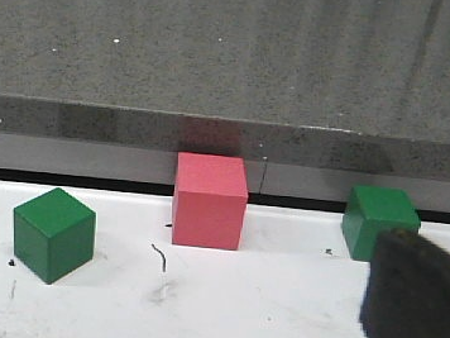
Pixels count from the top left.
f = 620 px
Compared to the large pink-red cube near [210, 200], does the green cube near [54, 225] lie to the left or the right in this wrist-camera image?
Answer:
left
Is the large pink-red cube near [210, 200] more than 12 centimetres wide from edge to edge? Answer yes or no.
Answer:
No
Hey, quick question: would the green cube near [54, 225] be too wide for the gripper if the fingers open to 20 centimetres? Answer yes or no.
Answer:
No
